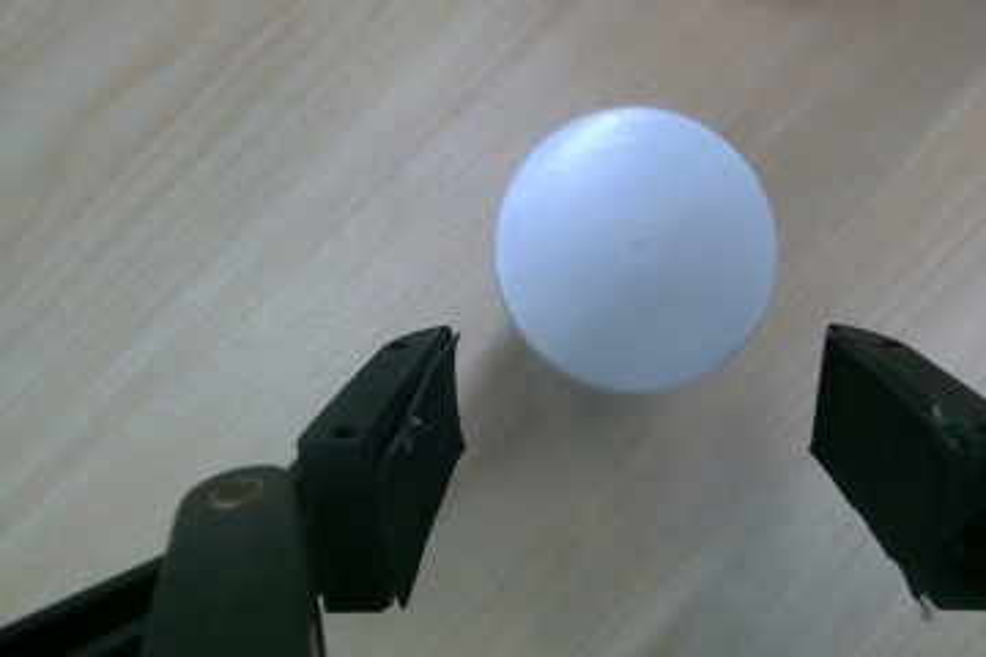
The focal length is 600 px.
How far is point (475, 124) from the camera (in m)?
0.134
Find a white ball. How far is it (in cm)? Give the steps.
Location: (639, 234)
Endpoints: (636, 108), (636, 392)
Size in pixels = 392 - 108 = 284 px
Real size ≈ 4.0 cm
Depth = focal length * real size / size in pixels = 600 * 4.0 / 284 = 8.5 cm
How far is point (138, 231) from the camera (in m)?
0.125
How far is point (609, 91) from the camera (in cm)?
13.7
